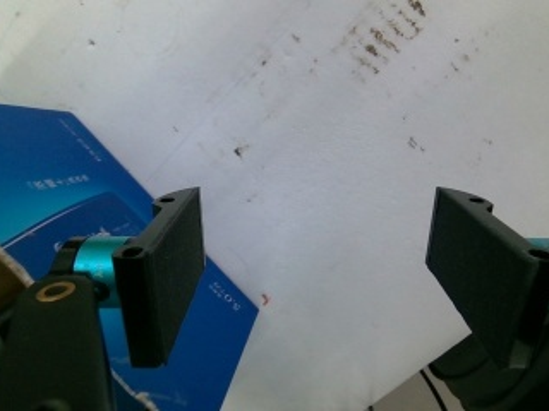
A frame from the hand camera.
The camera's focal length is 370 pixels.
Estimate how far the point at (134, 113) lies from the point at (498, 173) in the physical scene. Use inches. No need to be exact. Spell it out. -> twelve inches
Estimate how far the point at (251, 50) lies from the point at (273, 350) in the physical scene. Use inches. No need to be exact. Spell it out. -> eleven inches
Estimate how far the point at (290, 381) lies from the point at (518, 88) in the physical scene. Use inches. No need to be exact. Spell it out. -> thirteen inches
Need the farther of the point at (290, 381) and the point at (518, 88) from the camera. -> the point at (290, 381)
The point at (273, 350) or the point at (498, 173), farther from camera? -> the point at (273, 350)
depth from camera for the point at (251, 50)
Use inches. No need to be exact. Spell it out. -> twelve inches
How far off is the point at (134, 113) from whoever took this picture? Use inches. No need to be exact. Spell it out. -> thirteen inches
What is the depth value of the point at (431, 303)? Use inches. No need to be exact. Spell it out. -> thirteen inches
